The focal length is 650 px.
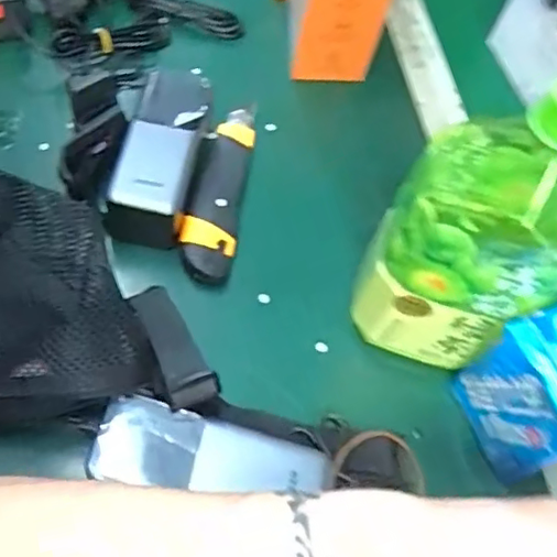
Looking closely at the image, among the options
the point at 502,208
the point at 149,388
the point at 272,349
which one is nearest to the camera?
the point at 149,388

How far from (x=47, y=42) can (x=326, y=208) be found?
0.895ft

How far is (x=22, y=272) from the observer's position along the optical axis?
1.331 ft

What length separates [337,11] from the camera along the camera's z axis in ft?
1.599

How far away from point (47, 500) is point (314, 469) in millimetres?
145

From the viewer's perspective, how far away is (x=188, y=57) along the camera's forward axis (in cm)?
56.4

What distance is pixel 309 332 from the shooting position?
481 mm

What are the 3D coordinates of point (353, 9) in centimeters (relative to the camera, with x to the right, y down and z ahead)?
(5.5, -20.0, 48.6)

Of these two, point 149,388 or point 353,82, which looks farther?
point 353,82

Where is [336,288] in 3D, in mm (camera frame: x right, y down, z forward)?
(40, 7, 486)

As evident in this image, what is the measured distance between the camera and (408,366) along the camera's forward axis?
1.529 ft

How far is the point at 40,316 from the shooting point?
1.298 ft

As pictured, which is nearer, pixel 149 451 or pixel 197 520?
pixel 197 520

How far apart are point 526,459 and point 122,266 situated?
0.278 meters

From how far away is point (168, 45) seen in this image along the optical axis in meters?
0.560

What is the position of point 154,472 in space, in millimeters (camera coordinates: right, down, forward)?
(-68, 105, 356)

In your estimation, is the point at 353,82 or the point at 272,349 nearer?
the point at 272,349

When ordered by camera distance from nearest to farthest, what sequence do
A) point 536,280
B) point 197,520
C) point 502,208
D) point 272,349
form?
point 197,520 → point 536,280 → point 502,208 → point 272,349

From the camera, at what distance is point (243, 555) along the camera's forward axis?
0.305 m

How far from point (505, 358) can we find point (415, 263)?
0.069m

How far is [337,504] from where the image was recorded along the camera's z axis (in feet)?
1.020

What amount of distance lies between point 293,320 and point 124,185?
0.511ft

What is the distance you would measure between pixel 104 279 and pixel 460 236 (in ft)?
0.683
